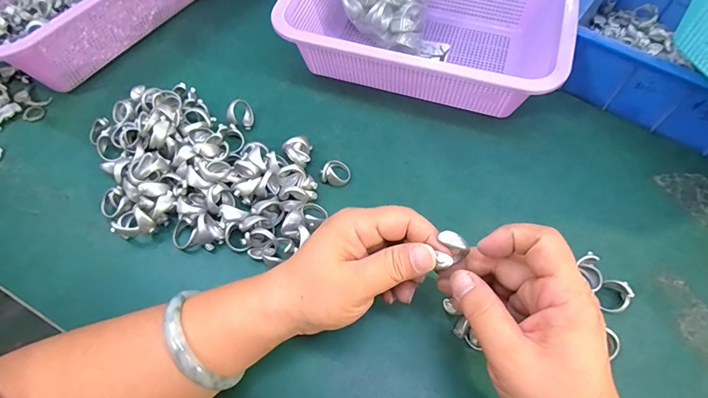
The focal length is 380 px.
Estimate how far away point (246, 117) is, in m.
0.371
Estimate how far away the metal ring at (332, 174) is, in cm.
34.7
